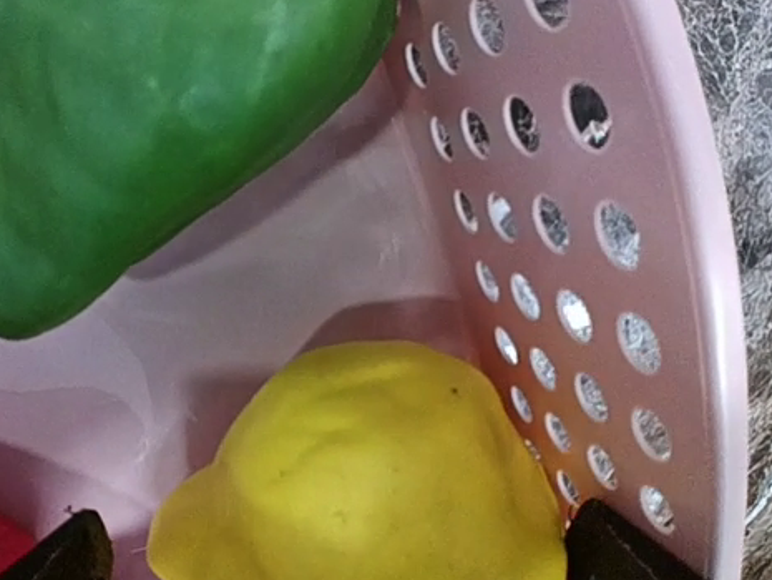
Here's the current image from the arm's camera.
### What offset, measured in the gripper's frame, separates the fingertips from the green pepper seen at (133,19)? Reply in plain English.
Move the gripper 0.023m to the left, 0.086m up and 0.002m back.

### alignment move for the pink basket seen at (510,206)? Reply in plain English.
Move 0.027m to the right and 0.056m up.

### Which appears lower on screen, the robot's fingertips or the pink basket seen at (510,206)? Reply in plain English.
The robot's fingertips are lower in the frame.

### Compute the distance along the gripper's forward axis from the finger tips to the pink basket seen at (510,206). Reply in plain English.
0.020m or so.

